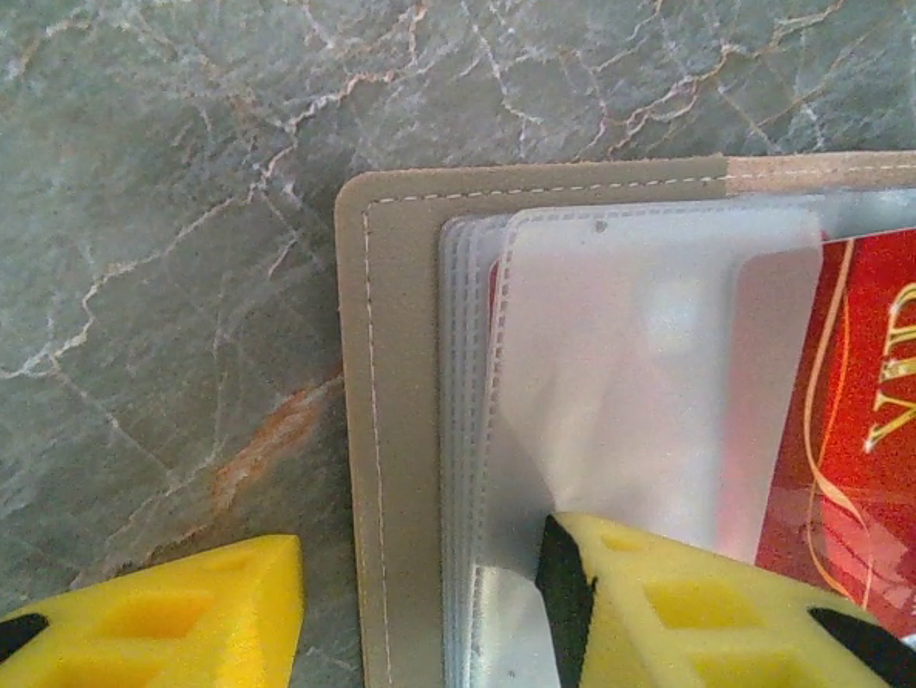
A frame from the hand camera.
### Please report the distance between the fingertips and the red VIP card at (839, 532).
around 7.4 centimeters

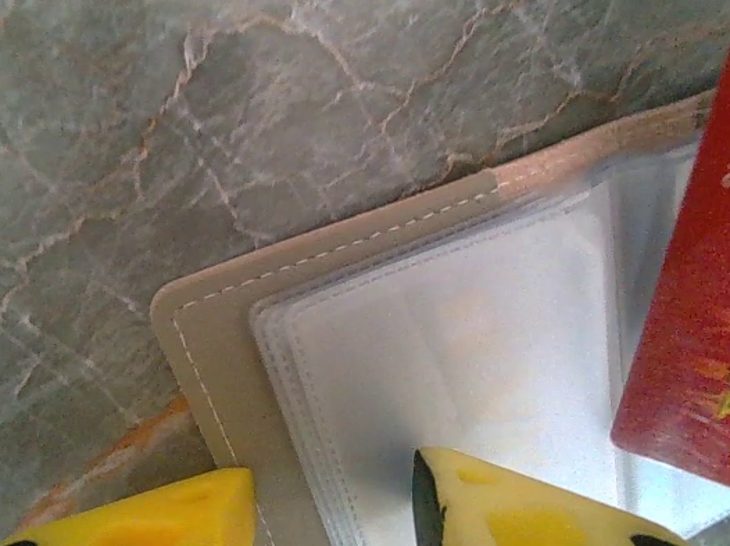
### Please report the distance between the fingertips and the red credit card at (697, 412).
around 6.0 centimeters

